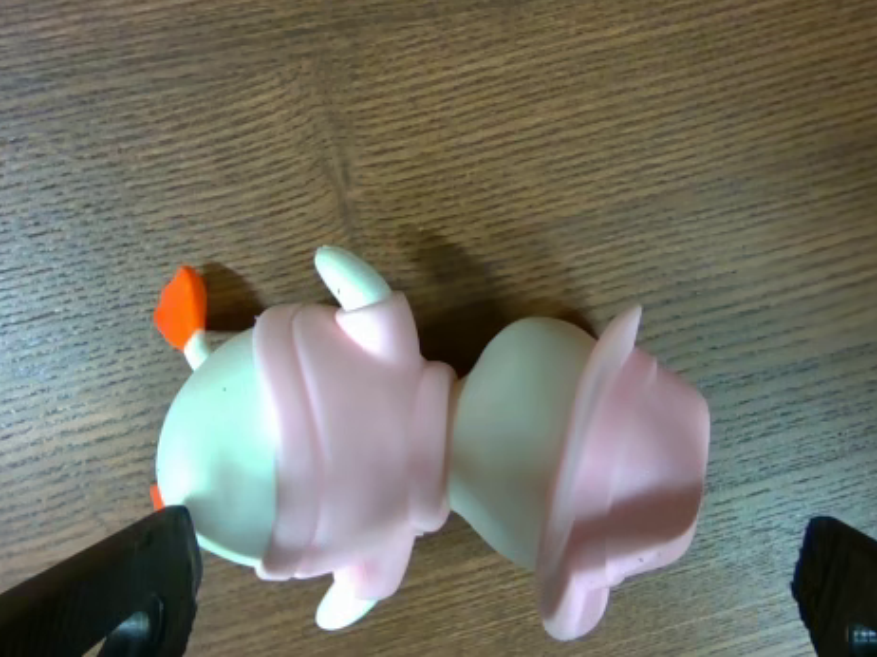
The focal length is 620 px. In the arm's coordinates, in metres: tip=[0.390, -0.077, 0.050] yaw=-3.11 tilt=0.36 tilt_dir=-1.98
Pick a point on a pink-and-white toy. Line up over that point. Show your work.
Pink-and-white toy: at (331, 439)
Where the gripper would land: (494, 498)
Gap right in the picture ≈ -0.029 m
Gap up in the picture ≈ 0.011 m
Picture right, in the arm's axes = (cos(yaw), sin(yaw)) = (cos(-3.11), sin(-3.11)) = (-1.000, -0.032)
Picture up, in the arm's axes = (-sin(yaw), cos(yaw)) = (0.032, -1.000)
Move = gap right × picture right + gap up × picture up = -0.029 × (-1.000, -0.032) + 0.011 × (0.032, -1.000) = (0.029, -0.010) m
Goal = tip + move = (0.390, -0.077) + (0.029, -0.010) = (0.419, -0.087) m
Length of the move = √(0.029² + (-0.010)²) = 0.031 m
Already lined up (within 0.02 m)? 0.031 ≥ 0.02, so no
